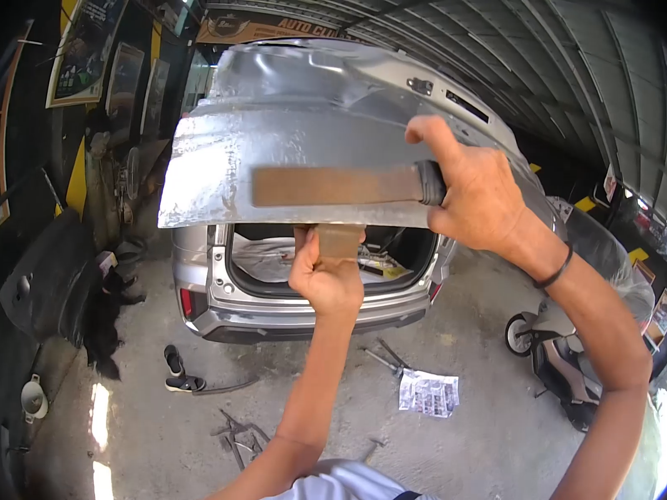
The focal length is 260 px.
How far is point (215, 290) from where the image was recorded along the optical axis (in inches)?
41.33

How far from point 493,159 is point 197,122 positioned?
298mm

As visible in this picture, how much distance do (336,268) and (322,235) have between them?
0.046 metres

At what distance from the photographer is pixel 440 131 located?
15.1cm

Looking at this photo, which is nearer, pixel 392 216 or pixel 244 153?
pixel 244 153

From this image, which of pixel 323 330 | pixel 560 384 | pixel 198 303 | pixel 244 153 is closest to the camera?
pixel 244 153

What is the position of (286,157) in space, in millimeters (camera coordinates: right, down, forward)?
(-49, -98, 258)

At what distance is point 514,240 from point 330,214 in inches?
6.90

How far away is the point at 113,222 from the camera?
6.331 feet

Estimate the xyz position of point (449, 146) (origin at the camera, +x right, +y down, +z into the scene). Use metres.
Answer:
(0.077, -0.070, 0.151)

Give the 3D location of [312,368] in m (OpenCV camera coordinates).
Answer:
(-0.026, 0.143, 0.288)

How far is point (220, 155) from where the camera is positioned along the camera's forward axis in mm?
245

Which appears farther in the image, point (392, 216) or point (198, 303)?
point (198, 303)

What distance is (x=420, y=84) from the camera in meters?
0.478

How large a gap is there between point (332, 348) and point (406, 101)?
0.562 m

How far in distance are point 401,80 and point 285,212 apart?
18.21 inches

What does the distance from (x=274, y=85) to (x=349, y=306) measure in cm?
37.0

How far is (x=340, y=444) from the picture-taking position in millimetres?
1183

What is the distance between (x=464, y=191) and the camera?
0.524ft

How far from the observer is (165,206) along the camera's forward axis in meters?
0.220

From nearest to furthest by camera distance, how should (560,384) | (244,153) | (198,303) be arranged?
(244,153) < (198,303) < (560,384)

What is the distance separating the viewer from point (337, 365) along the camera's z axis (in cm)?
29.6

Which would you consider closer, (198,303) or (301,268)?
(301,268)
